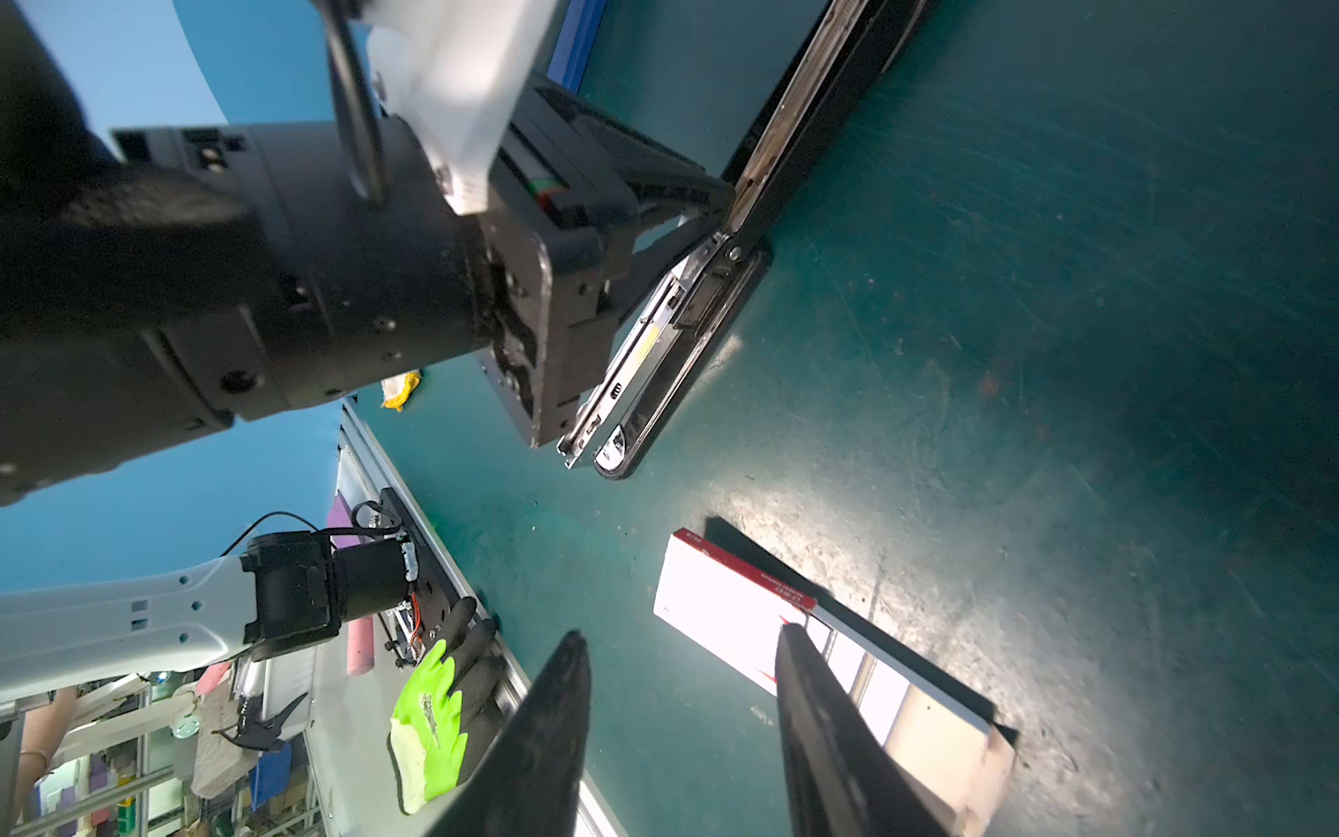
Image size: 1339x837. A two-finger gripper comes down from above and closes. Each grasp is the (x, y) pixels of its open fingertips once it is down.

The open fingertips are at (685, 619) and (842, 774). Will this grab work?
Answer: No

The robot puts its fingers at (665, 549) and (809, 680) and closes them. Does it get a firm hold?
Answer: Yes

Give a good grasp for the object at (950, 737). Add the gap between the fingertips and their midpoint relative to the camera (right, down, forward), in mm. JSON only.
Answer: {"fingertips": [[765, 711], [766, 529]], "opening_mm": 74, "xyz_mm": [40, 96, 205]}

